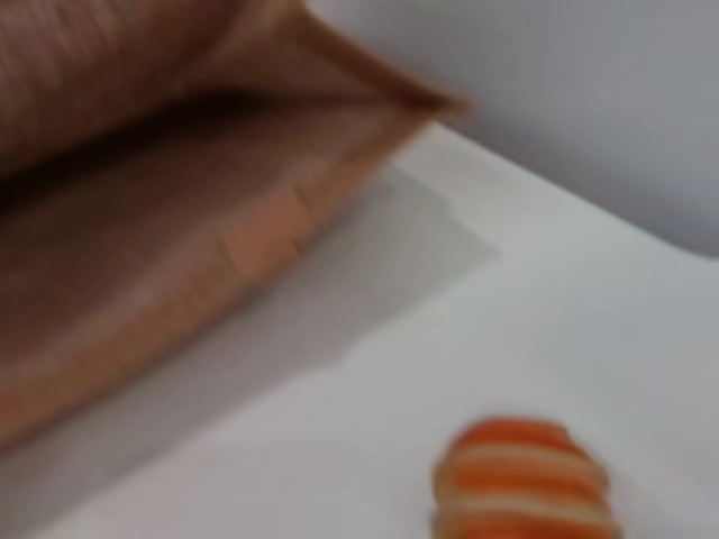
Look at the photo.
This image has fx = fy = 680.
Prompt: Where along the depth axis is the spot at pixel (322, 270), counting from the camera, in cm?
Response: 34.4 centimetres

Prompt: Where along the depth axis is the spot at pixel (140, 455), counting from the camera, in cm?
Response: 28.0 centimetres

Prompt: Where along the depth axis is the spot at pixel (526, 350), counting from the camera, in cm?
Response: 30.3 centimetres

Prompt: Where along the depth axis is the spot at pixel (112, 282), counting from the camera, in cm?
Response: 33.0 centimetres

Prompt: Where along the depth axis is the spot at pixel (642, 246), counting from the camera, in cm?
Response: 34.5 centimetres

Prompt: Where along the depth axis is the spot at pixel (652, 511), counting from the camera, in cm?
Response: 25.2 centimetres

